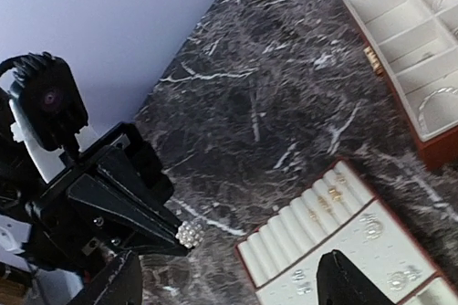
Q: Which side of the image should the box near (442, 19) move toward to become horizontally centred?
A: Left
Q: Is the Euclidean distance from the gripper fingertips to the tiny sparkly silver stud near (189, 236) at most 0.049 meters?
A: No
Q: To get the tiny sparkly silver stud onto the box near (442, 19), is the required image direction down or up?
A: Up
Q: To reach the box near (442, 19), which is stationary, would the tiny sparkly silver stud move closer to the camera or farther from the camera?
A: Farther
